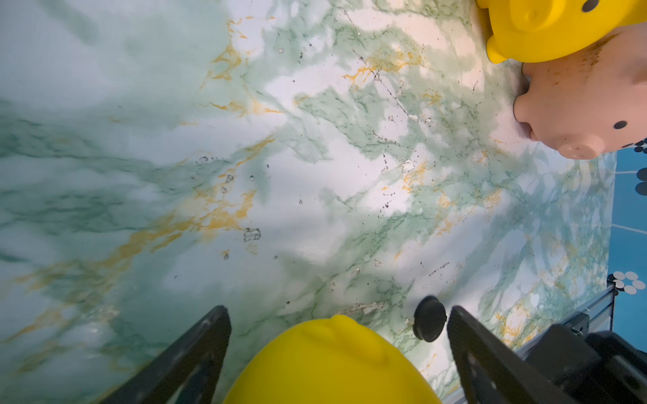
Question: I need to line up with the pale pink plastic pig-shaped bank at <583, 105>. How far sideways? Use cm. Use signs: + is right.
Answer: 22.1

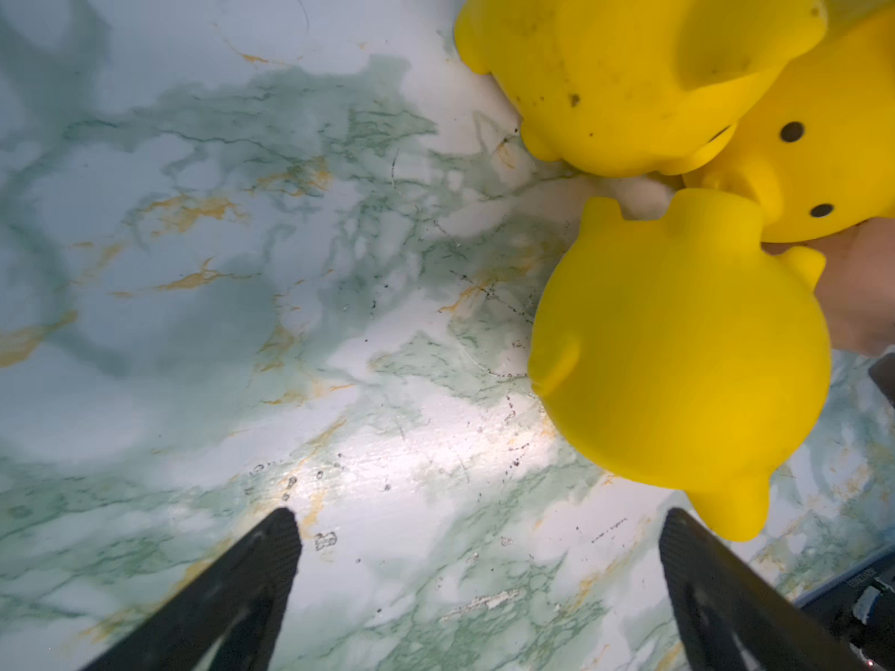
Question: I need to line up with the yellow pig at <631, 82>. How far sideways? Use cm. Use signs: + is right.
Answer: 4.9

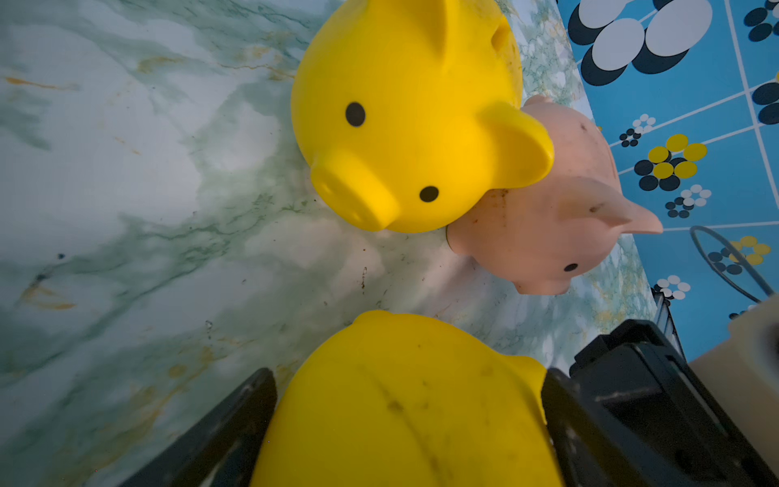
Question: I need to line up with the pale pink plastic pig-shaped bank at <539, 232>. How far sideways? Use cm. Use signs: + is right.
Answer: 7.6

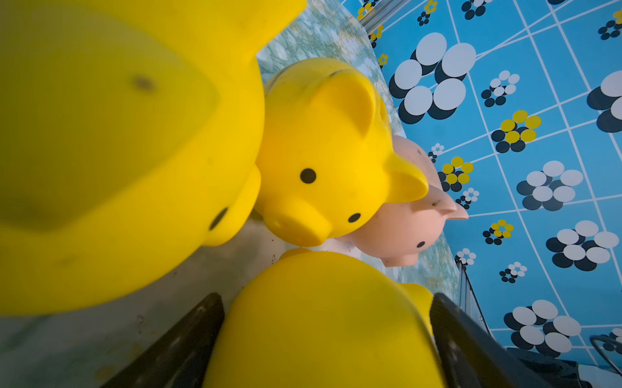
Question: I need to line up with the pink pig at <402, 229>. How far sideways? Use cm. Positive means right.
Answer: 6.4

